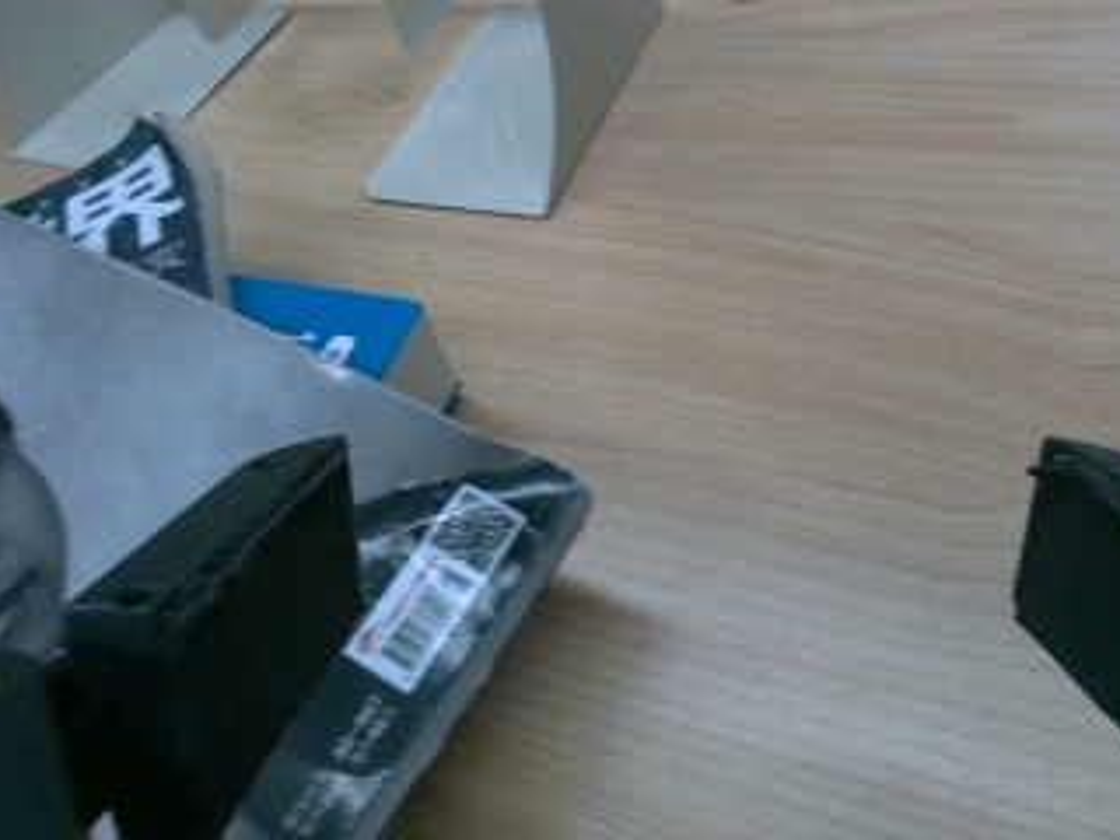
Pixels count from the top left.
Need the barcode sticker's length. ~3.8 centimeters.
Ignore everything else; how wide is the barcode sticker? ~1.5 centimeters.
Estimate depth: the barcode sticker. ~13.7 centimeters.
